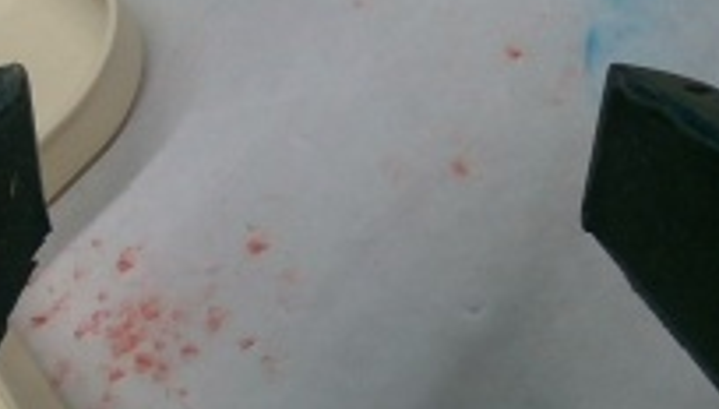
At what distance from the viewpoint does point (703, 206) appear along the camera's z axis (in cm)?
9.0

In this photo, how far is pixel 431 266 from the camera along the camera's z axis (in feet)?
0.502

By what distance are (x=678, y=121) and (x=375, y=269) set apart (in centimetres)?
7.6

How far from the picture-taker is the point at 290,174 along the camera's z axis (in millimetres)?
171

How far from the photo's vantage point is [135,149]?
187 millimetres

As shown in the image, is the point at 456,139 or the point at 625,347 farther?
the point at 456,139

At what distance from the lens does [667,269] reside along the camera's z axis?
0.318 ft

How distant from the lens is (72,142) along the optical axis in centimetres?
17.8

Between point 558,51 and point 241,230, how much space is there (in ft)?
0.256

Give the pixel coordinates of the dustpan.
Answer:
(40, 75)

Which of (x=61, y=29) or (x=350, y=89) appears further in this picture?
(x=61, y=29)

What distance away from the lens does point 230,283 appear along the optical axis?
0.537ft

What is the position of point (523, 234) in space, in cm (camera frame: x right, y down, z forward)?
(3.1, 0.5, 15.1)

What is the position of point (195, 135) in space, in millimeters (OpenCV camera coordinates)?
(-40, -17, 184)

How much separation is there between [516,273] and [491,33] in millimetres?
56

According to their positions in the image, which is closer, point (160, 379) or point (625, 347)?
point (625, 347)

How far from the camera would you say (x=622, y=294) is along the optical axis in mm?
141

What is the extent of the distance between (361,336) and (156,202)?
0.061 m
